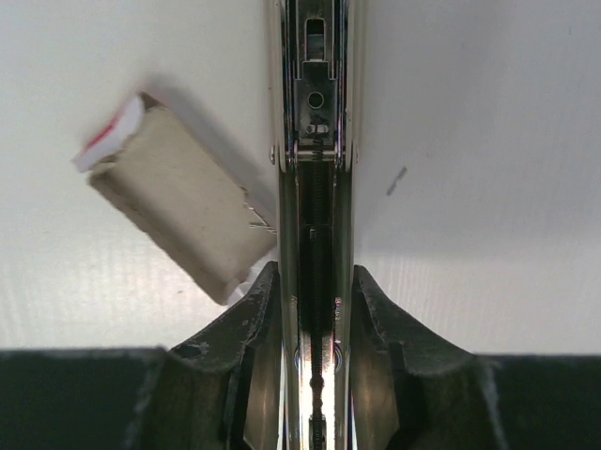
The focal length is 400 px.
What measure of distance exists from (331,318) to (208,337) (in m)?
0.04

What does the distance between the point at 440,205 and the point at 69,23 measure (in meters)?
0.15

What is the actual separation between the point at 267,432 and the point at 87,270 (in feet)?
0.40

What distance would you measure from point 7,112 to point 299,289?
0.409ft

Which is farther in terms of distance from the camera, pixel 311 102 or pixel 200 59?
pixel 200 59

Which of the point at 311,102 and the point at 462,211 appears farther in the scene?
the point at 462,211

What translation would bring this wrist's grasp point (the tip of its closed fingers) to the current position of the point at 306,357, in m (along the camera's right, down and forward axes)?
(-0.005, 0.022, -0.029)

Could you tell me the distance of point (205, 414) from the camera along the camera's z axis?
0.05 metres

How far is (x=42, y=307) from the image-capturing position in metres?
0.18

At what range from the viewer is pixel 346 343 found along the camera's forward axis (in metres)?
0.12

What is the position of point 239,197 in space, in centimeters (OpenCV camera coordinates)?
(-2.3, -1.1, 15.6)

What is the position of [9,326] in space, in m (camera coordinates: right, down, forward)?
(-0.125, 0.044, 0.180)

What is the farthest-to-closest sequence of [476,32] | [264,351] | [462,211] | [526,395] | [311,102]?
[462,211] > [476,32] > [311,102] > [264,351] > [526,395]

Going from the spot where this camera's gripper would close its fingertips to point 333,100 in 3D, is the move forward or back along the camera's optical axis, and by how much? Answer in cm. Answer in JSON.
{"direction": "back", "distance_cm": 4.2}

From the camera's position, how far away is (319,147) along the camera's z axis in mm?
109

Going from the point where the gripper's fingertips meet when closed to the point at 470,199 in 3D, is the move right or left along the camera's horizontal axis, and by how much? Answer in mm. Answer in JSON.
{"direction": "right", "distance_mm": 60}

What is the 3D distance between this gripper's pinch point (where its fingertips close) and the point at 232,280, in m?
0.04

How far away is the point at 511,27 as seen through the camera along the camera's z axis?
13.5 centimetres

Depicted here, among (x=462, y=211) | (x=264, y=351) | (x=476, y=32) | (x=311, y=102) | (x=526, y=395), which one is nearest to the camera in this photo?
(x=526, y=395)

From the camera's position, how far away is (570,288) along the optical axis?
16.6 cm

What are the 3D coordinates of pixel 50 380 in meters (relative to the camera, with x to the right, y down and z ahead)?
(-0.020, 0.013, 0.034)

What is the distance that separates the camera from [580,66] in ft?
0.45

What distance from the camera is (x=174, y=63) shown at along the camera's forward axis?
14.3 cm

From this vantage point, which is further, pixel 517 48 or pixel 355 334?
pixel 517 48

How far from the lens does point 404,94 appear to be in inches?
5.63

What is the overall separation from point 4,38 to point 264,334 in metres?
0.14

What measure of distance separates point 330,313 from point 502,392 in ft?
0.29
